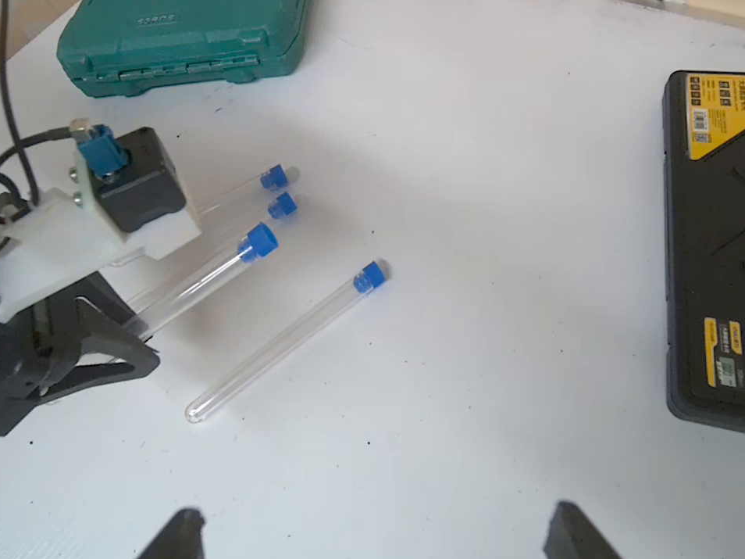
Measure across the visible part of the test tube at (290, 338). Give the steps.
Real size ≈ 16.9 cm
Opposite edges: (186, 418), (383, 268)
Size in pixels = sqrt((383 - 186)^2 + (418 - 268)^2) = 248 px
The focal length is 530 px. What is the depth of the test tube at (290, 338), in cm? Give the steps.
Distance from the camera = focal length * real size / size in pixels = 530 * 16.9 / 248 = 36.1 cm
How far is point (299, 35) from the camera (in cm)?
53.3
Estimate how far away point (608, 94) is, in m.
0.445
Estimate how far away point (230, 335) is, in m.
0.390
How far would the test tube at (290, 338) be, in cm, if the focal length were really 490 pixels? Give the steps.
Distance from the camera = focal length * real size / size in pixels = 490 * 16.9 / 248 = 33.4 cm
